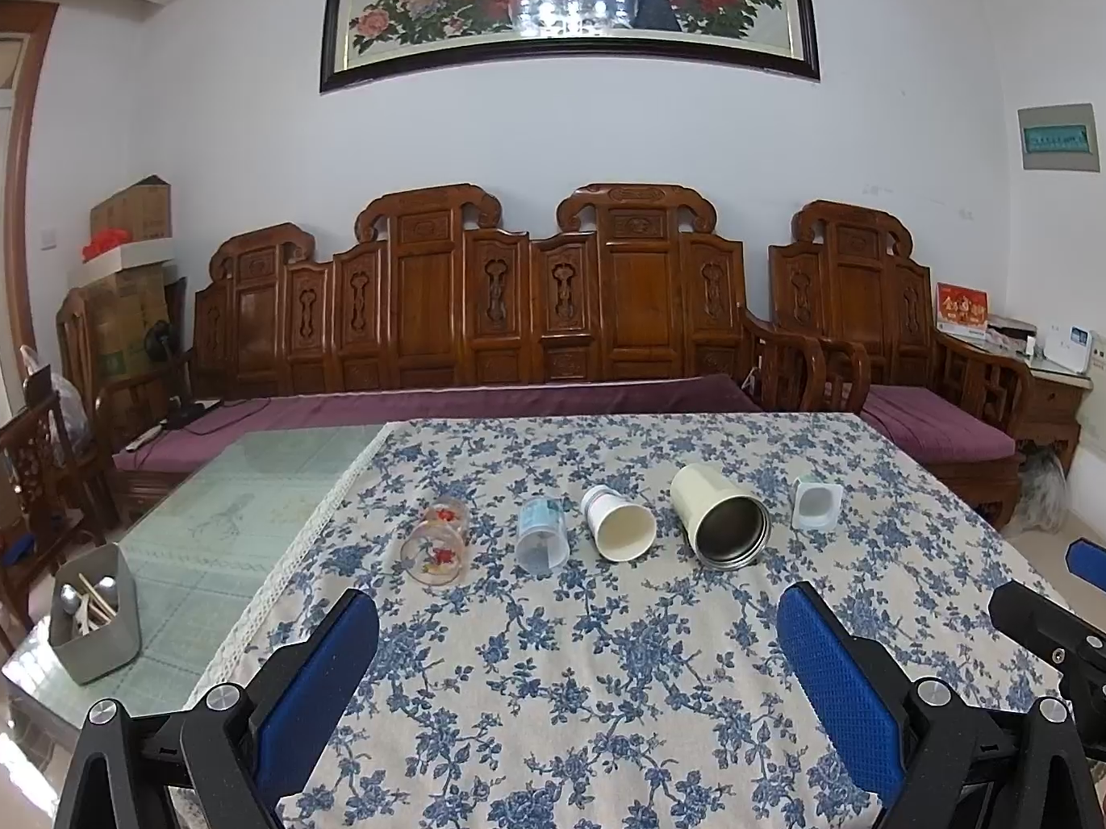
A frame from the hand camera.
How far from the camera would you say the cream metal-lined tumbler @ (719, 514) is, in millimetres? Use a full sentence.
From the lens, the cream metal-lined tumbler @ (719, 514) is about 533 mm away.
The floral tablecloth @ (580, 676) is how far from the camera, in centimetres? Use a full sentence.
In camera coordinates, the floral tablecloth @ (580, 676) has a depth of 39.6 cm.
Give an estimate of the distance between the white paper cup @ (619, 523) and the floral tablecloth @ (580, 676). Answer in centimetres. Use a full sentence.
The distance of the white paper cup @ (619, 523) from the floral tablecloth @ (580, 676) is about 18.6 cm.
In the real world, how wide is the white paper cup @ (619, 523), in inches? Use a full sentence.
For the white paper cup @ (619, 523), the width is 3.6 in.
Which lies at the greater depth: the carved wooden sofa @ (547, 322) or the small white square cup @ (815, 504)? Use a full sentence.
Of the carved wooden sofa @ (547, 322) and the small white square cup @ (815, 504), the more remote from the camera is the carved wooden sofa.
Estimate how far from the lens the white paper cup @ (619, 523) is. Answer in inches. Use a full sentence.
In camera coordinates, the white paper cup @ (619, 523) has a depth of 21.1 in.
